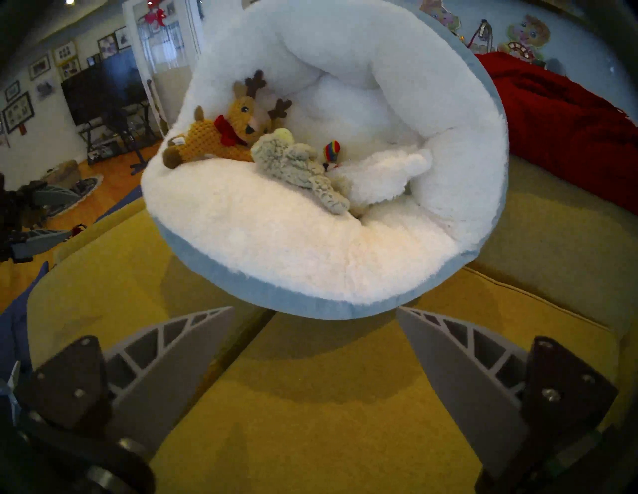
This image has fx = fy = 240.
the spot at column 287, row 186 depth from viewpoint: 11.5 inches
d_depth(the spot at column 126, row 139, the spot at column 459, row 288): 115.4 inches
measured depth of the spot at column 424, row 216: 11.0 inches
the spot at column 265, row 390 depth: 11.3 inches
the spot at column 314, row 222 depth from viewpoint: 10.0 inches
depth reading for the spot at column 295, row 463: 8.8 inches
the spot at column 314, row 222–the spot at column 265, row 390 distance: 8.6 inches
